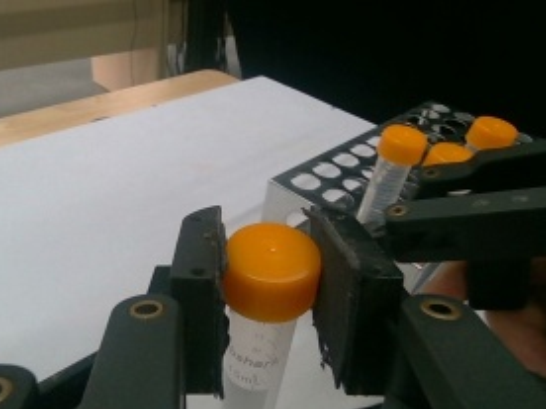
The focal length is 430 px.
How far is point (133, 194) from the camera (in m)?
0.365
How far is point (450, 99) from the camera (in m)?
0.973
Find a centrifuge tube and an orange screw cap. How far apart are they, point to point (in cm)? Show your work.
Centrifuge tube: at (270, 281), depth ~ 9.0 cm
Orange screw cap: at (404, 143), depth ~ 20.2 cm
Offset in the image plane ~ 9.3 cm
Depth offset = 20.2 - 9.0 = 11.2 cm
Straight-line distance = sqrt(offset in the image plane**2 + depth offset**2) = sqrt(9.3**2 + 11.2**2) = 14.6 cm
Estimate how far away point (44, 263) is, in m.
0.293
